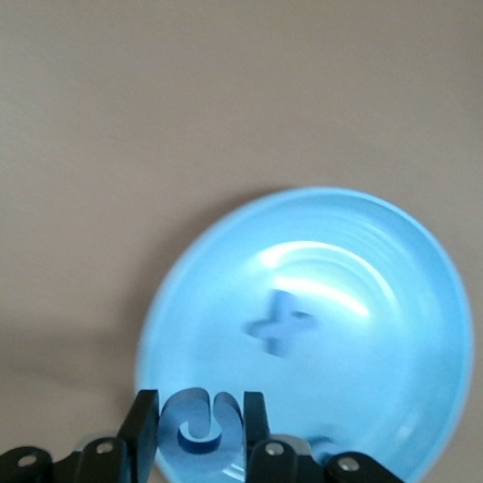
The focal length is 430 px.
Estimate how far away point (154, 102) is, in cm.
22.1
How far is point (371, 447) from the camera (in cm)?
26.5
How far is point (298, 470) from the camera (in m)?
0.115
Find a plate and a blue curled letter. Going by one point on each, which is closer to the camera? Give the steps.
Plate: pixel (317, 300), depth ≈ 24.9 cm
Blue curled letter: pixel (197, 444), depth ≈ 14.7 cm
Comparison: 14.7 < 24.9
Closer to the camera: blue curled letter
